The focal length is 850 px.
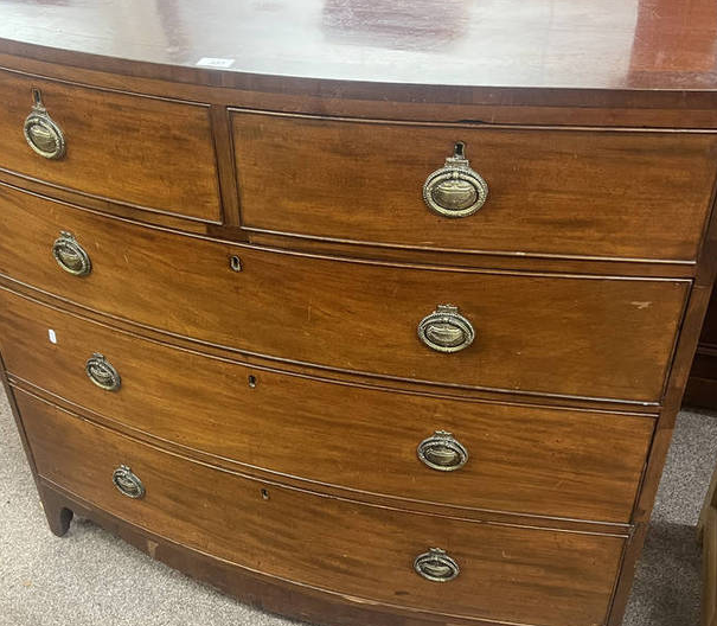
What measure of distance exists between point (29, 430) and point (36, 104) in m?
0.73

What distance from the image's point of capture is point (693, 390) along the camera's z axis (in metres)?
2.04

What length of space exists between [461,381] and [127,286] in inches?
19.7

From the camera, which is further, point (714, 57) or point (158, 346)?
point (158, 346)

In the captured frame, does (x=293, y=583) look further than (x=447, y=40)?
Yes

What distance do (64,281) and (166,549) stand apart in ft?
1.91

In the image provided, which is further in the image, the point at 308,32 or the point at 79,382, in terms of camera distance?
the point at 79,382

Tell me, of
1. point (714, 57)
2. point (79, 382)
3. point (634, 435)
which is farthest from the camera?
point (79, 382)

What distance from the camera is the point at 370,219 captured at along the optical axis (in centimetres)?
102

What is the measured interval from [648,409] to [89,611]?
3.73 feet

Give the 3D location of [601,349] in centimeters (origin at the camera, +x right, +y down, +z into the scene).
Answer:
(30, 4, 106)

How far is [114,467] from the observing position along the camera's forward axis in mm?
1521

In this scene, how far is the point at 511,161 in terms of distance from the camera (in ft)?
3.08

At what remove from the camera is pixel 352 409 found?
47.8 inches

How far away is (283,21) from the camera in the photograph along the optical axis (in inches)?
42.8

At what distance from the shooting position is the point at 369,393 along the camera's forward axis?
1.19 metres

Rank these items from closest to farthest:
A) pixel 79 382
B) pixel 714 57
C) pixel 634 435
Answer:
pixel 714 57, pixel 634 435, pixel 79 382

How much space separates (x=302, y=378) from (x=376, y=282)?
0.71 feet

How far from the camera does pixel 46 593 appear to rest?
1670 mm

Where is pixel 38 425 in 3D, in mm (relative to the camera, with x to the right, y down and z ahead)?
(-598, 209, 1569)

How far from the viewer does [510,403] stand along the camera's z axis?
3.75 feet

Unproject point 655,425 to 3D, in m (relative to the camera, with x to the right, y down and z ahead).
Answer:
(0.39, 0.15, 1.12)

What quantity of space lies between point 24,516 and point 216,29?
1.23 meters
